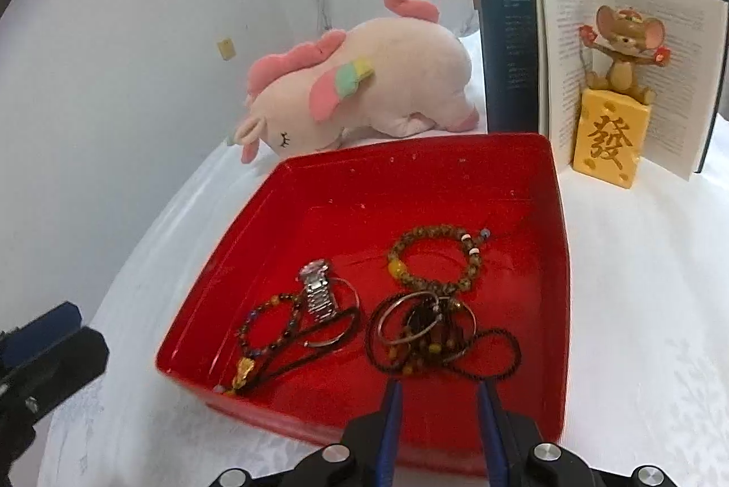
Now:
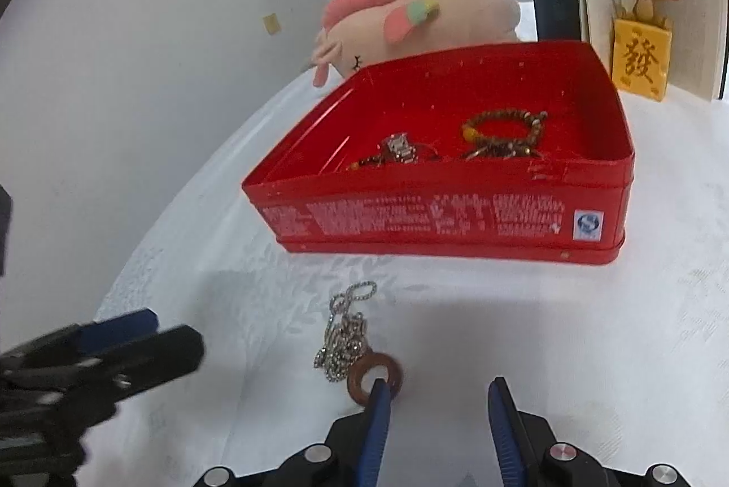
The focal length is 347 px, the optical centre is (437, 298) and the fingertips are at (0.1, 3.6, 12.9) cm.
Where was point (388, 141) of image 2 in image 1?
[306, 276]
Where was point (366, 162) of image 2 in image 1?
[284, 299]
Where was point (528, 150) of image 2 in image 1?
[459, 302]
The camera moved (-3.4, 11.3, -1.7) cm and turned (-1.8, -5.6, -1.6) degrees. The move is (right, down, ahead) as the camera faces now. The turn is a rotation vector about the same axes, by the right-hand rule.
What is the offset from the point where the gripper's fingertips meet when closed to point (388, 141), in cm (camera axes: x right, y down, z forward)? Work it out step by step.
In image 1: (306, 276)
Lens distortion: too large to triangulate
Depth ≈ 28.3 cm
Right of the camera ≈ -4.3 cm
Down from the camera ≈ -13.9 cm
From the fingertips = (right, down, depth) - fingertips = (-4.3, -13.9, 28.3) - (0.1, 3.6, 12.9) = (-4.4, -17.5, 15.4) cm
Would closing now pinch that exact spot? no
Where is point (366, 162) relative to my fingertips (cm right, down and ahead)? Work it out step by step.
In image 1: (284, 299)
Lens distortion: too large to triangulate
Depth ≈ 29.7 cm
Right of the camera ≈ -6.6 cm
Down from the camera ≈ -12.5 cm
From the fingertips = (right, down, depth) - fingertips = (-6.6, -12.5, 29.7) - (0.1, 3.6, 12.9) = (-6.7, -16.1, 16.8) cm
Would closing now pinch that exact spot? no
